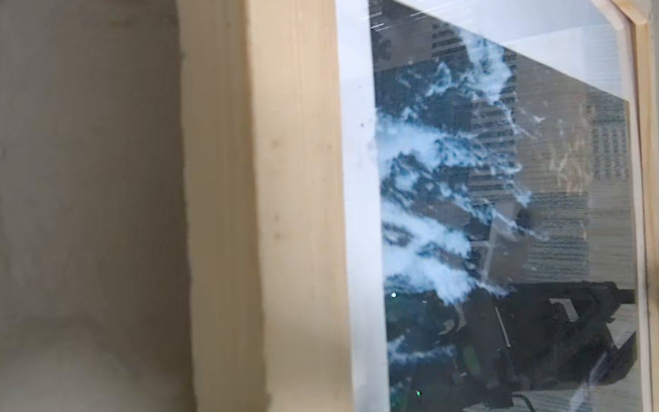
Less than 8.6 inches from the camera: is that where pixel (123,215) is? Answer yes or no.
yes

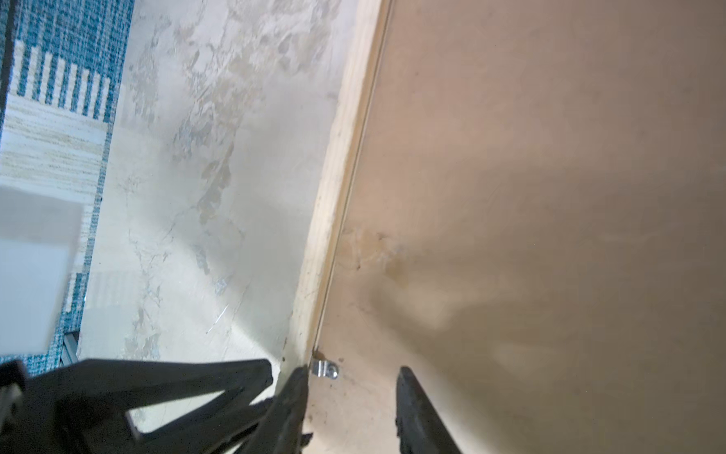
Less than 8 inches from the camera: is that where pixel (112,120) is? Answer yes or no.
no

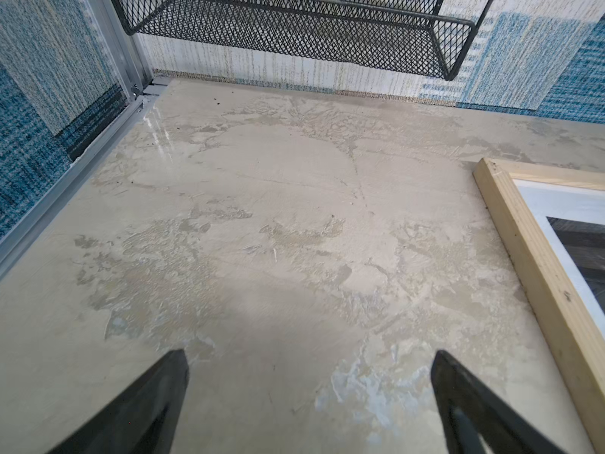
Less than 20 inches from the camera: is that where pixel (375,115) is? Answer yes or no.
yes

